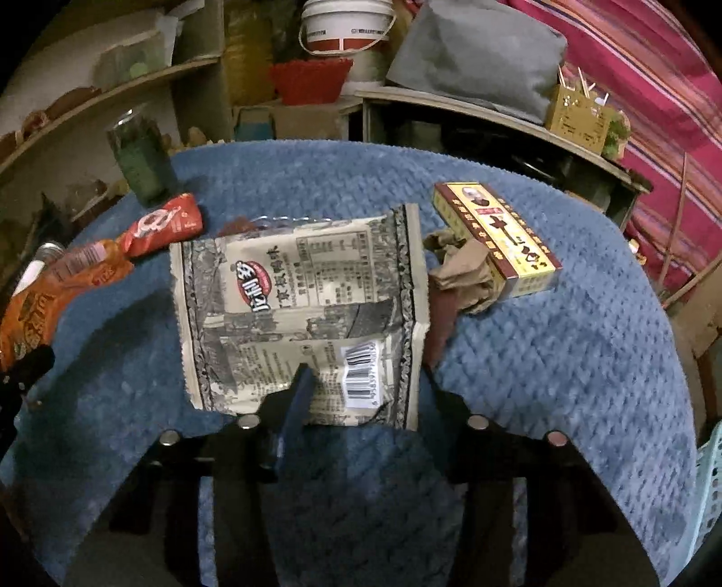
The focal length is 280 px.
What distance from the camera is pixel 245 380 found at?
11.3 cm

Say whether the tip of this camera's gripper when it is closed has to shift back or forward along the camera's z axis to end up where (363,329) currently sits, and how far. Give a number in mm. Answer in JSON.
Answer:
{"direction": "back", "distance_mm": 19}

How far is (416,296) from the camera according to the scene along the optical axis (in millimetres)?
105

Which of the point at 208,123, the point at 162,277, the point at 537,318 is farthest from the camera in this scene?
the point at 208,123

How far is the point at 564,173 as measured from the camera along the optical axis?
59.1 cm

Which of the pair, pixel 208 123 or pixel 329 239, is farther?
pixel 208 123

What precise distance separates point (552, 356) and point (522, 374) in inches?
1.08

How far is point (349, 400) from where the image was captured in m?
0.113

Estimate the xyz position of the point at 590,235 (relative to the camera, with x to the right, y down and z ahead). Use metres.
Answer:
(0.245, -0.066, 0.218)

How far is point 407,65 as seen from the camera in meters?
0.608

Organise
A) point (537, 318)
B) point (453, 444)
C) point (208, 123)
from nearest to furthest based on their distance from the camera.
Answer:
point (453, 444) < point (537, 318) < point (208, 123)

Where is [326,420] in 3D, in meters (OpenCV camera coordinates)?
(-0.015, 0.054, 0.113)

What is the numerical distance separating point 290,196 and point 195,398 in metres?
0.199

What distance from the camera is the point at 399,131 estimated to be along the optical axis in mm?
685

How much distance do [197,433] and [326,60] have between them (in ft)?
2.488

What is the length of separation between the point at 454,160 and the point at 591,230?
185mm

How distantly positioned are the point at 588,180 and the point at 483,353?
0.747 m

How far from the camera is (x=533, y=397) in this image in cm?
12.0

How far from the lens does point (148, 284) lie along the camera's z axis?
171mm

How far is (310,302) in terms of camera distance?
0.109 meters

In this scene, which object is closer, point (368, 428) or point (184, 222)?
point (368, 428)

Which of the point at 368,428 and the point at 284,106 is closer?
the point at 368,428

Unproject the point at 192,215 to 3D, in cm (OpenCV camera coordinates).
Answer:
(-14.7, -7.1, 20.2)

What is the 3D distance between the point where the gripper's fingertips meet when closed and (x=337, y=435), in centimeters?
3.2

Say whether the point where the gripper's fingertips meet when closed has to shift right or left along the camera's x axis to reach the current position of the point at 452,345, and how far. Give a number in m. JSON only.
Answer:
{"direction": "right", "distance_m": 0.048}

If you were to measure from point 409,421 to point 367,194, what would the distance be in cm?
20.1

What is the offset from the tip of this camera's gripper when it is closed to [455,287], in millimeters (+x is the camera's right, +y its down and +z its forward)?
(45, -41, 2)
